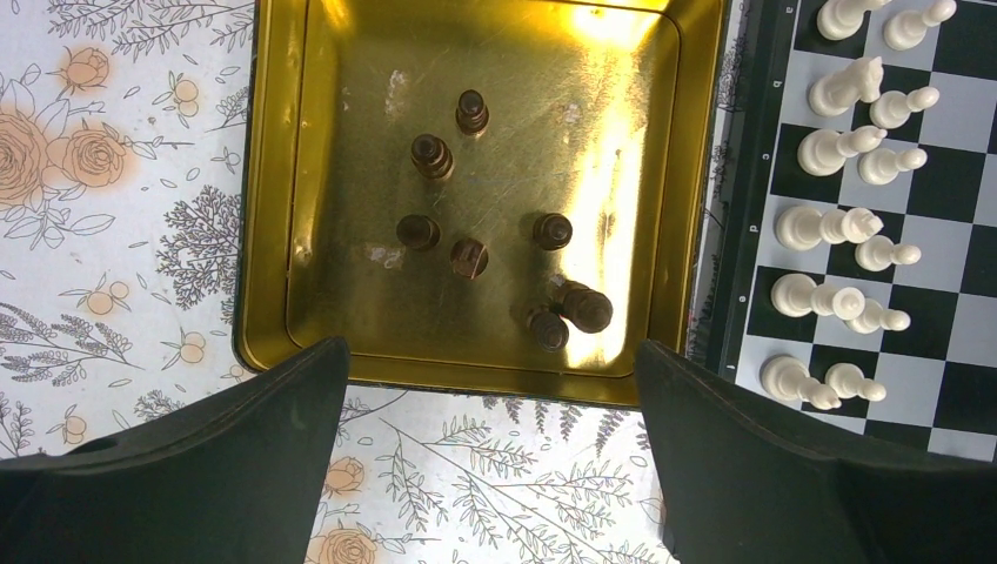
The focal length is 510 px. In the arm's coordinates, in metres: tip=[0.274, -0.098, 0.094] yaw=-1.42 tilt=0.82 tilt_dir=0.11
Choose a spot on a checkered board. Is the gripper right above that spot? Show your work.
Checkered board: pixel (932, 361)
Going straight down, the gripper lands at: (488, 318)
Error right in the picture ~ 0.203 m
Error up in the picture ~ -0.019 m
Picture right, in the arm's axes = (cos(yaw), sin(yaw)) = (cos(-1.42), sin(-1.42)) = (0.150, -0.989)
Picture up, in the arm's axes = (-sin(yaw), cos(yaw)) = (0.989, 0.150)
Move = error right * picture right + error up * picture up = 0.203 * (0.150, -0.989) + (-0.019) * (0.989, 0.150) = (0.012, -0.204) m
New position = tip + move = (0.274, -0.098) + (0.012, -0.204) = (0.286, -0.302) m
Length of the move = sqrt(0.012**2 + (-0.204)**2) = 0.204 m
Lined up (within 0.02 m)? 0.204 >= 0.02, so no
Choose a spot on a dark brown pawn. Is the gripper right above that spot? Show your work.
Dark brown pawn: pixel (416, 229)
Going straight down, the gripper lands at: (488, 318)
Error right in the picture ~ -0.029 m
Error up in the picture ~ 0.039 m
Picture right, in the arm's axes = (cos(yaw), sin(yaw)) = (cos(-1.42), sin(-1.42)) = (0.150, -0.989)
Picture up, in the arm's axes = (-sin(yaw), cos(yaw)) = (0.989, 0.150)
Move = error right * picture right + error up * picture up = -0.029 * (0.150, -0.989) + 0.039 * (0.989, 0.150) = (0.034, 0.035) m
New position = tip + move = (0.274, -0.098) + (0.034, 0.035) = (0.308, -0.063) m
Length of the move = sqrt(0.034**2 + 0.035**2) = 0.049 m
Lined up (within 0.02 m)? 0.049 >= 0.02, so no
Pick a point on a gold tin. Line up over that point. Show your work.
Gold tin: pixel (590, 75)
Going straight down, the gripper lands at: (488, 318)
Error right in the picture ~ 0.047 m
Error up in the picture ~ 0.110 m
Picture right, in the arm's axes = (cos(yaw), sin(yaw)) = (cos(-1.42), sin(-1.42)) = (0.150, -0.989)
Picture up, in the arm's axes = (-sin(yaw), cos(yaw)) = (0.989, 0.150)
Move = error right * picture right + error up * picture up = 0.047 * (0.150, -0.989) + 0.110 * (0.989, 0.150) = (0.116, -0.030) m
New position = tip + move = (0.274, -0.098) + (0.116, -0.030) = (0.390, -0.128) m
Length of the move = sqrt(0.116**2 + (-0.030)**2) = 0.120 m
Lined up to begin with (within 0.02 m)? 0.120 >= 0.02, so no
